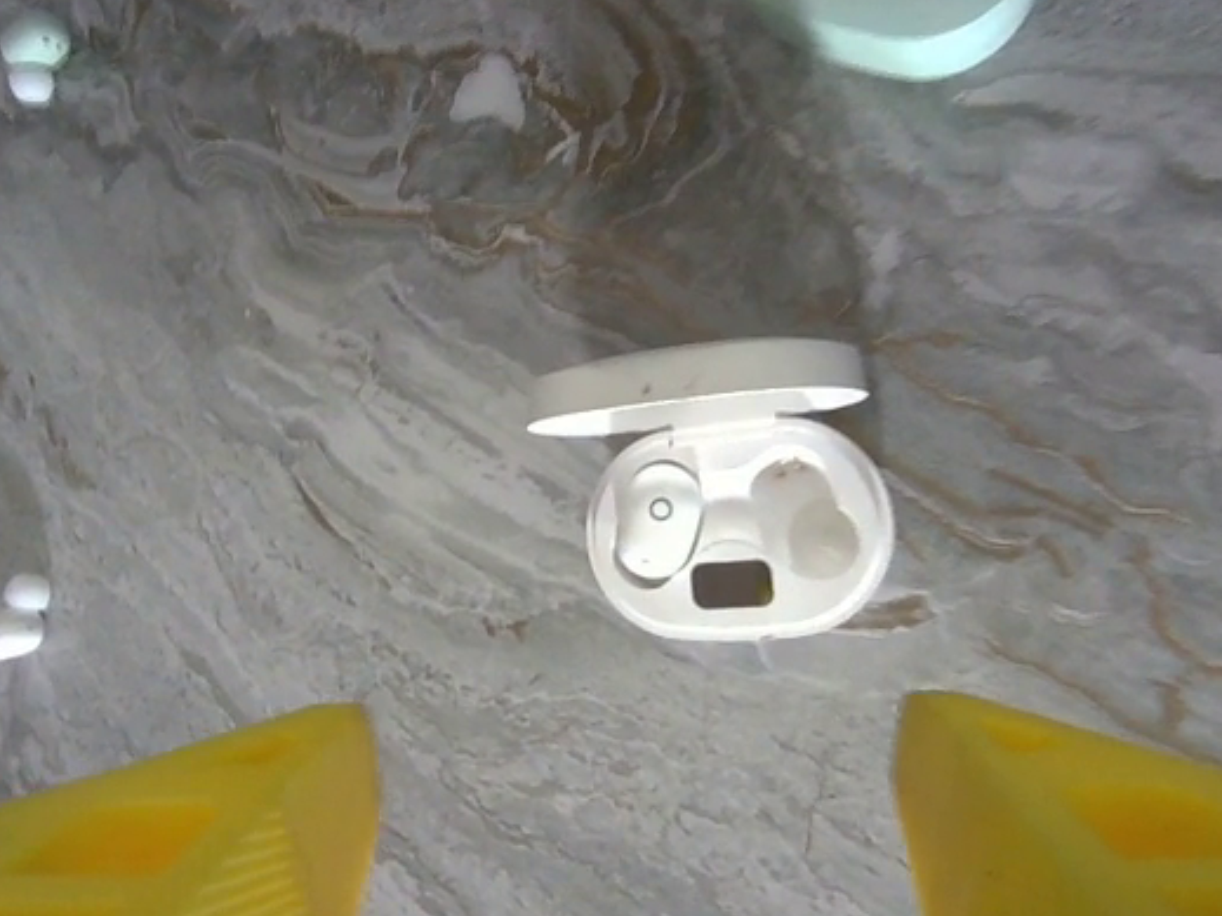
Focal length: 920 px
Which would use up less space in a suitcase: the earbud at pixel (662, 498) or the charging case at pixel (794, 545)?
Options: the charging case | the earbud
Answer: the earbud
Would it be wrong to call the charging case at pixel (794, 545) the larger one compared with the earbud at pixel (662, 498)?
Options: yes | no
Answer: no
